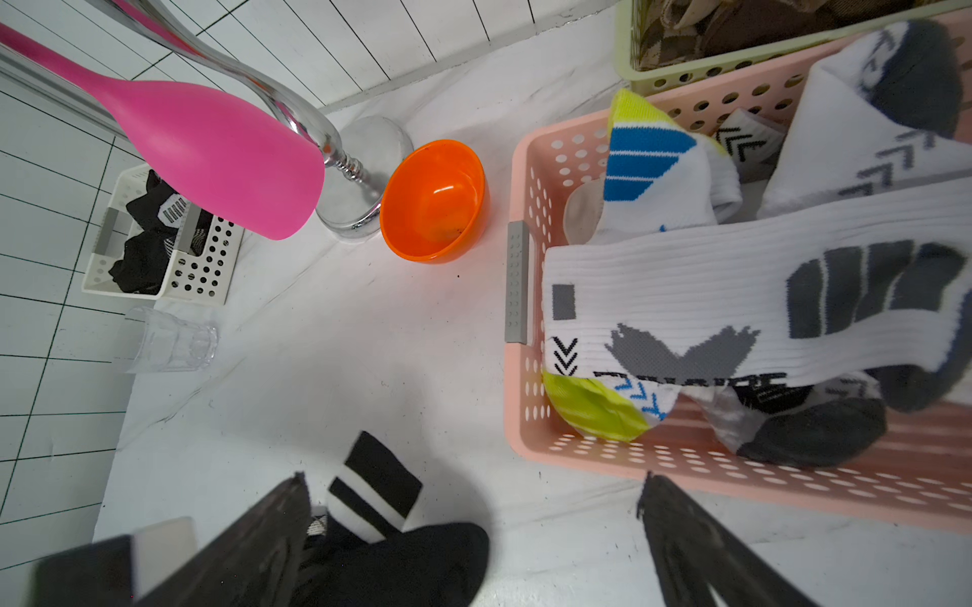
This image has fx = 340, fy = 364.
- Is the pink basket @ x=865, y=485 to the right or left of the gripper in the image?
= right
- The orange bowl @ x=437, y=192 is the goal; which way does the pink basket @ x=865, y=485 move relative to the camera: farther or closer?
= farther
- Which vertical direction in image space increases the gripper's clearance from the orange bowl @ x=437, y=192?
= down
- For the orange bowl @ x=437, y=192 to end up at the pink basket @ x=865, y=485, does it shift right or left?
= right
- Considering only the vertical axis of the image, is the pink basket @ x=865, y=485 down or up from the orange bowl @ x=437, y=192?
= down
